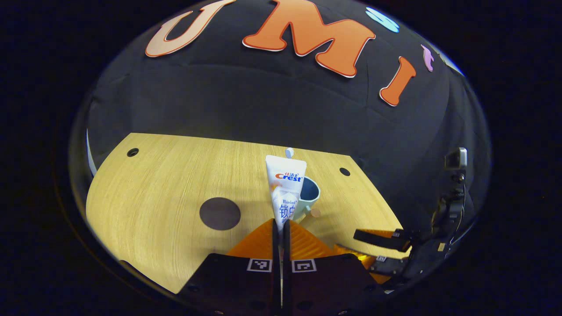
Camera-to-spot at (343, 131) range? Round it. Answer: Depth: 49 centimeters.
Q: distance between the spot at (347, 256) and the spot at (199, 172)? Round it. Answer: 37 centimeters or so.
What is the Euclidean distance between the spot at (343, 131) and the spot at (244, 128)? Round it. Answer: That's roughly 37 centimeters.
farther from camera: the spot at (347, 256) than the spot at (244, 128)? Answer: No.
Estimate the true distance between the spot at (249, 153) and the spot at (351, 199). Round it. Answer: Around 37 centimeters.
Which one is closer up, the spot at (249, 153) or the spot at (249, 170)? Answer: That would be the spot at (249, 170).
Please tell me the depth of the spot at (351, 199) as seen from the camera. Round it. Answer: Somewhere near 40 centimeters.
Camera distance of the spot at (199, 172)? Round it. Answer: 32 centimeters or so.
